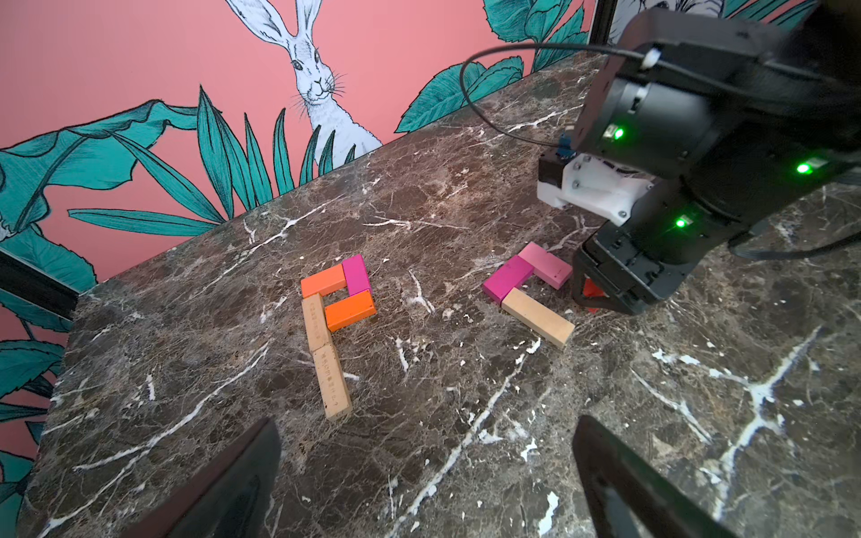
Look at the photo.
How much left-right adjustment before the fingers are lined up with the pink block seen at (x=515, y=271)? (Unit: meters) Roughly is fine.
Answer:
0.11 m right
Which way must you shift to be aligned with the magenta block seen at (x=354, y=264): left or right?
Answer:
Left
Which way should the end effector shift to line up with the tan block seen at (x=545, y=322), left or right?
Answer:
Right
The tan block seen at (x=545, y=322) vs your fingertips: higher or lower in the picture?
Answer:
Higher
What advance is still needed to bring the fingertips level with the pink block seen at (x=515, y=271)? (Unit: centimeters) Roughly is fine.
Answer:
26 cm
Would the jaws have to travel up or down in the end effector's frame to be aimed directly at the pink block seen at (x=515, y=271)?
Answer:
Down
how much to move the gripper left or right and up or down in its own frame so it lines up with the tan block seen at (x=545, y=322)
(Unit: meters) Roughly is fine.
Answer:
0.13 m right, 0.11 m down
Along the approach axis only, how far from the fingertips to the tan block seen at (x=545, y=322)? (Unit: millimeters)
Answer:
201 mm
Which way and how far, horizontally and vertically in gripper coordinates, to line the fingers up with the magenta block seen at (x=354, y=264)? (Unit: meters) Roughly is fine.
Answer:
0.09 m left, 0.10 m down
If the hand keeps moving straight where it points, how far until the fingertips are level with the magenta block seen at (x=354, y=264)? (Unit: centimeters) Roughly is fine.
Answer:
31 cm
